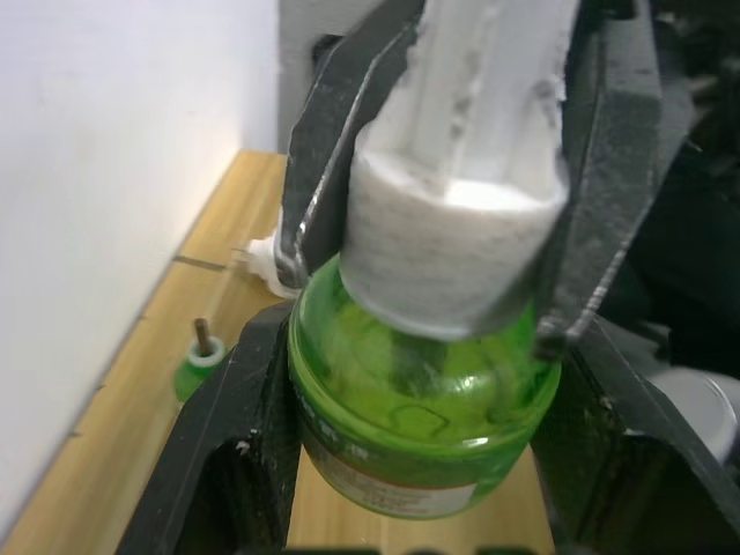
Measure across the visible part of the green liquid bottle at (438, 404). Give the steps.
Actual span ≈ 3.7 cm
Edges: (289, 367), (536, 429)
Apparent span = √((536 − 289)² + (429 − 367)²) = 255 px
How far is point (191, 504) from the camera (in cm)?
5.4
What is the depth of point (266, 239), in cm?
40.1
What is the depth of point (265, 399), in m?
0.062
